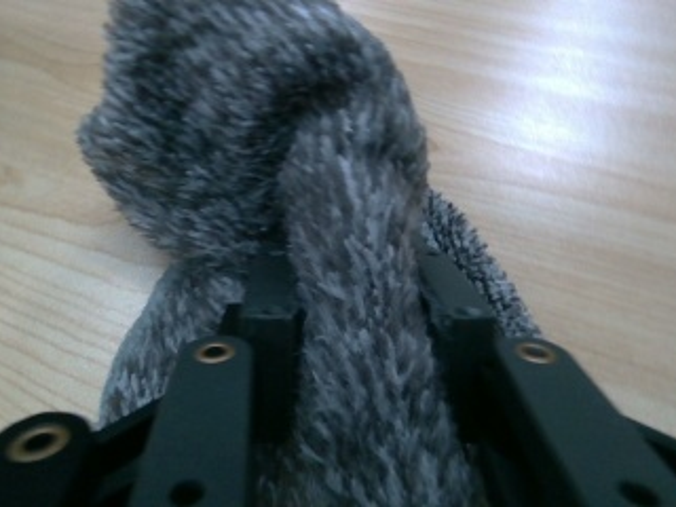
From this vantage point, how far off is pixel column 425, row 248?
About 9.8 cm from the camera.

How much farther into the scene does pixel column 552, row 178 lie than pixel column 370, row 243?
Depth difference is 6.5 cm.

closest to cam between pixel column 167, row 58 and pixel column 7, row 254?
Closer: pixel column 167, row 58

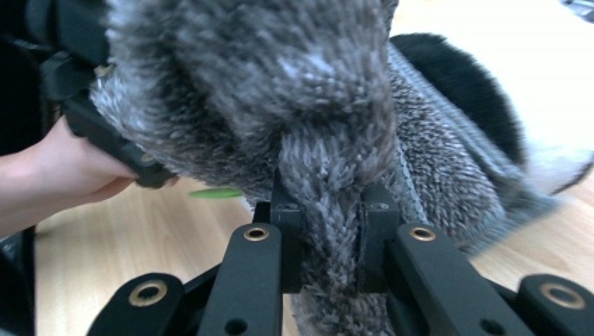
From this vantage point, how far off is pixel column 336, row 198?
About 7.7 cm from the camera.

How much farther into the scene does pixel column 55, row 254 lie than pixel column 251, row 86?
Depth difference is 23.4 cm.

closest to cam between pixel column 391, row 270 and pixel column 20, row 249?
Closer: pixel column 391, row 270

